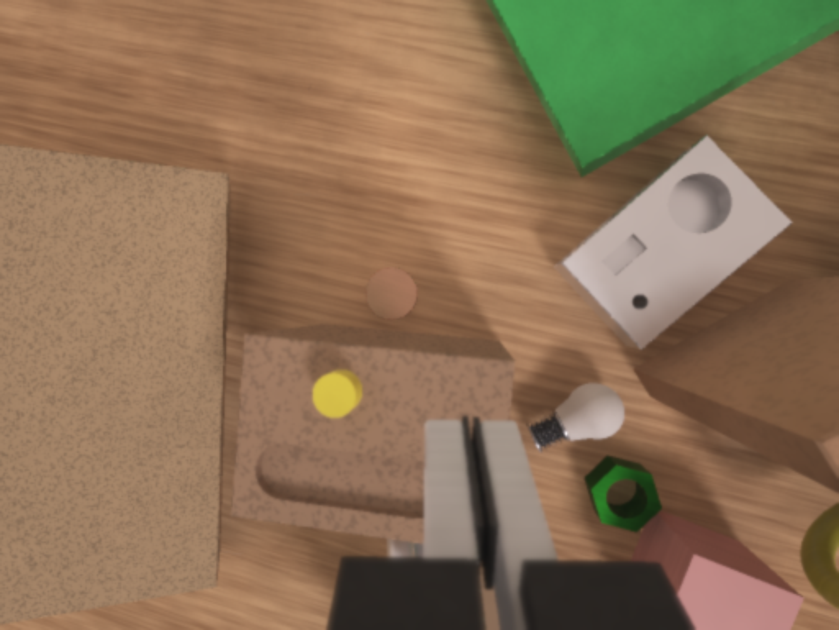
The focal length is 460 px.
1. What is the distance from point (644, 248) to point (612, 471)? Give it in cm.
9.4
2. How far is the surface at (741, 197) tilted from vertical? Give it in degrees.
90
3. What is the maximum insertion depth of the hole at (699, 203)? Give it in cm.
0.9
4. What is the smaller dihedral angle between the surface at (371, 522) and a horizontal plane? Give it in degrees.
1
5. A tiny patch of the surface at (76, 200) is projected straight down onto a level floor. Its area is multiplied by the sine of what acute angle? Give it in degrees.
62
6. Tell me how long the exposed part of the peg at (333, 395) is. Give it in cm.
0.8
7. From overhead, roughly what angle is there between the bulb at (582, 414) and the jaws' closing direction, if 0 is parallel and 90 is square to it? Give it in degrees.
27
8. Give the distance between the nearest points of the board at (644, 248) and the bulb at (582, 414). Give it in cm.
2.0
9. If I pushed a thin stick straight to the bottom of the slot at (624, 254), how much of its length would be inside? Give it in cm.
0.3
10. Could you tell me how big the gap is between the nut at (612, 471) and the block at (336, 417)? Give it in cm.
4.3
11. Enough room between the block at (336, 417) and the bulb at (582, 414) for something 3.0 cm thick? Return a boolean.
false
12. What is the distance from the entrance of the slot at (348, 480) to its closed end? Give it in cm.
0.4
